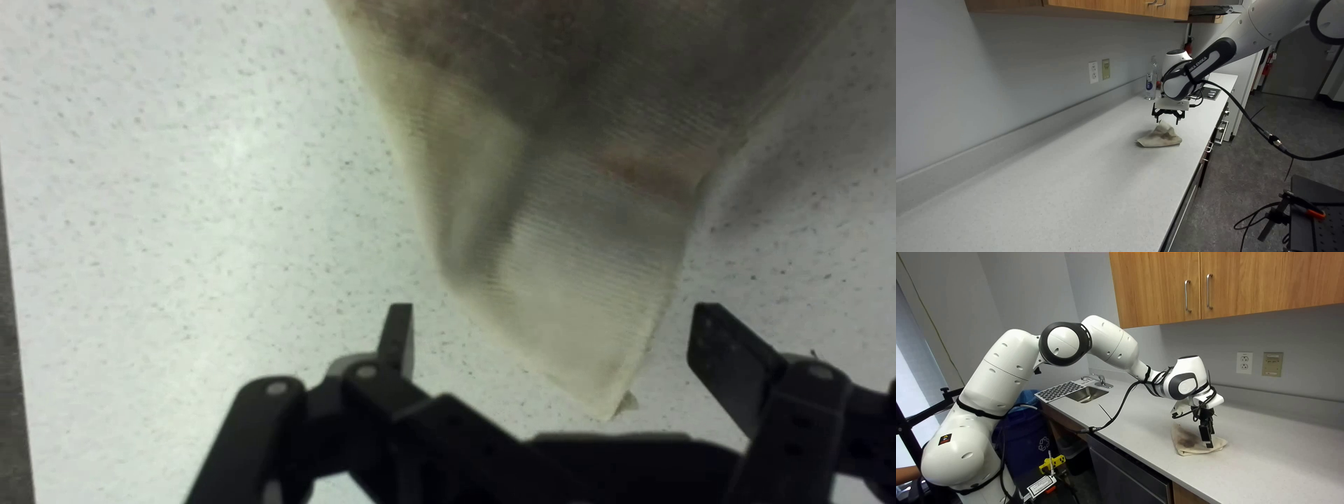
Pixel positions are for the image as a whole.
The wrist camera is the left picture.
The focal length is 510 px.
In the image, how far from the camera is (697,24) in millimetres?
147

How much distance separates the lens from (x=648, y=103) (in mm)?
159

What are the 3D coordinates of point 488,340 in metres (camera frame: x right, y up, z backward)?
(0.016, -0.037, -0.217)

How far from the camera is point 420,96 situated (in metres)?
0.160

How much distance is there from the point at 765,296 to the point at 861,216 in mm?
44

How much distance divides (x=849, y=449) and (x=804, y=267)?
109 mm

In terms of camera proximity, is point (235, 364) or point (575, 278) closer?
point (575, 278)

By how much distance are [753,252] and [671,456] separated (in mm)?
135

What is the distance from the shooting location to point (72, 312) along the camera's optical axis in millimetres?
216

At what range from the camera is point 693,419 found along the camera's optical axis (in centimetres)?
25.2

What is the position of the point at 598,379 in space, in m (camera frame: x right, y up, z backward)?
(0.063, -0.053, -0.216)

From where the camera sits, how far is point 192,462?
268 mm

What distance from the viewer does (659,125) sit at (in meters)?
0.162

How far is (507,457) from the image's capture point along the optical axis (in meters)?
0.082

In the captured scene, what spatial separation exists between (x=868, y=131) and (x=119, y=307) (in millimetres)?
286

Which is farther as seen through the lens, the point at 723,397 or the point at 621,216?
the point at 621,216

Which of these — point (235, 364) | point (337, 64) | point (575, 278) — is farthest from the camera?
point (235, 364)

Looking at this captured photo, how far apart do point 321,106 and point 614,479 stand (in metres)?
0.137

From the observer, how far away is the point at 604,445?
0.310ft

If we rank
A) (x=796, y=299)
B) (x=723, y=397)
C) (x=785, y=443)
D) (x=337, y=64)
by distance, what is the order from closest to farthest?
1. (x=785, y=443)
2. (x=723, y=397)
3. (x=337, y=64)
4. (x=796, y=299)

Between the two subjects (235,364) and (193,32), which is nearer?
(193,32)

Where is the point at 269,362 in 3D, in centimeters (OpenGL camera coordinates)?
(-8.1, -5.0, -23.1)

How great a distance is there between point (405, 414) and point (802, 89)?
0.160m
